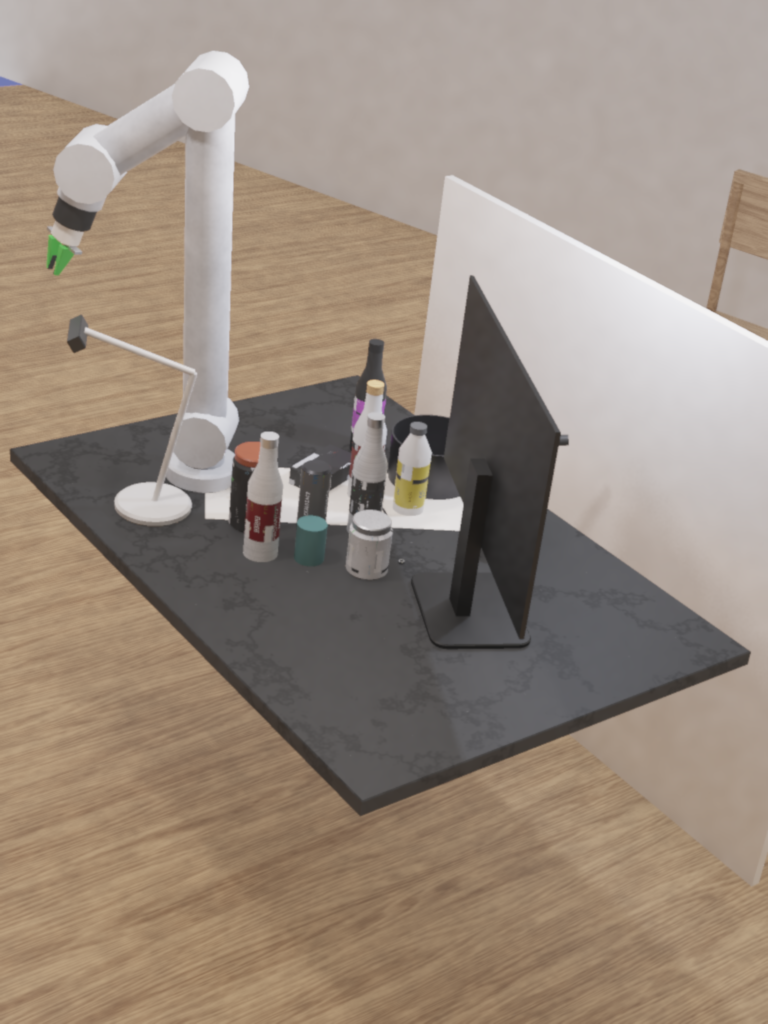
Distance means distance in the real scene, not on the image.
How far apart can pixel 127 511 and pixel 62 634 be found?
816 millimetres

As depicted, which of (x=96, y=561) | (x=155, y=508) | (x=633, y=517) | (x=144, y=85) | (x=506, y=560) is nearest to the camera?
(x=506, y=560)

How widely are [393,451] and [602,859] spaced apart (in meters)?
0.886

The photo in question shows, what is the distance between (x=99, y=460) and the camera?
10.224 ft

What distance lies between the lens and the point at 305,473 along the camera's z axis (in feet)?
9.495

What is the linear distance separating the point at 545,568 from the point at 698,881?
2.366 ft

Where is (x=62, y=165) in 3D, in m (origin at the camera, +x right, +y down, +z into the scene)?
(-0.542, -0.584, 2.794)

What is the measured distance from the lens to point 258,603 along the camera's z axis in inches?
108.43

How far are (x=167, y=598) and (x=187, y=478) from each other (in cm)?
36.0

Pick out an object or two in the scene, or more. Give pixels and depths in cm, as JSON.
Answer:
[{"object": "bottle", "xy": [412, 472], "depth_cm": 301.3}, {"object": "cylinder", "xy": [310, 541], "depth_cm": 284.5}]

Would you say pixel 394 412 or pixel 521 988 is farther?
pixel 394 412

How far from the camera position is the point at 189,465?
3033 mm

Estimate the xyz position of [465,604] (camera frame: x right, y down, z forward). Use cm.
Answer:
(13.6, 15.4, 275.6)

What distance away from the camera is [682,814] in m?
3.297

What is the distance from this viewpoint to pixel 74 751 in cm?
331.4

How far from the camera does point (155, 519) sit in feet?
9.585

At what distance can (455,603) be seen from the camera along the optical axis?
2.768 meters

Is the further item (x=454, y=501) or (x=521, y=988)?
(x=454, y=501)
